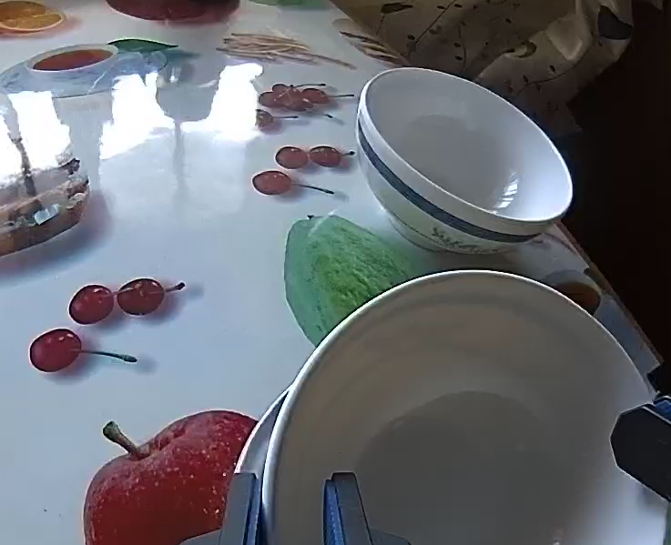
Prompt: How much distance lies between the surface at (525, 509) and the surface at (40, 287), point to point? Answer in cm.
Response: approximately 19.8 centimeters

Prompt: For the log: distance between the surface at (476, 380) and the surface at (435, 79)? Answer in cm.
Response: approximately 19.2 centimeters

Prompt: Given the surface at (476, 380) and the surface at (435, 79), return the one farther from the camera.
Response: the surface at (435, 79)

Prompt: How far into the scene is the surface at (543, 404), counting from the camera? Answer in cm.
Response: approximately 15.2 centimeters

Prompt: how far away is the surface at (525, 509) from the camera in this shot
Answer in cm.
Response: approximately 14.6 centimeters

